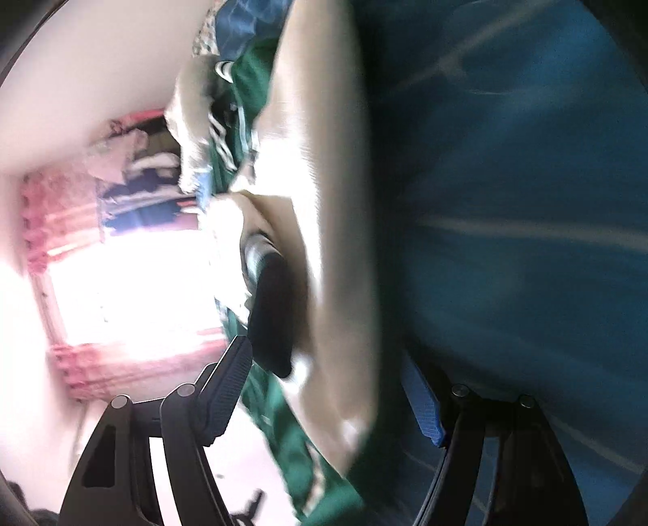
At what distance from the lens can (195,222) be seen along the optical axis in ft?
6.26

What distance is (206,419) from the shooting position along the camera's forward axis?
0.216 ft

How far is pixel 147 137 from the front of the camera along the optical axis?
125.3 centimetres

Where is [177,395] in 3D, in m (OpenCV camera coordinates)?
(-0.051, 0.045, 0.070)

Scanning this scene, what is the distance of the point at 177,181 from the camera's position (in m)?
1.61

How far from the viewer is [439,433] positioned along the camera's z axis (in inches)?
2.47

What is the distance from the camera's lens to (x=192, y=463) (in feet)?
0.15

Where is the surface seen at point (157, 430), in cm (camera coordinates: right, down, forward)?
(-5.8, 5.6, 6.0)

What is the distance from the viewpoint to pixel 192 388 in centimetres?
7.5

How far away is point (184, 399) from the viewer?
6.9 cm

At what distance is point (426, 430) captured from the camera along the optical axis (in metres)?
0.07

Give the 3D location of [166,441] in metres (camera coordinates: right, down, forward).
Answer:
(-0.045, 0.050, 0.049)
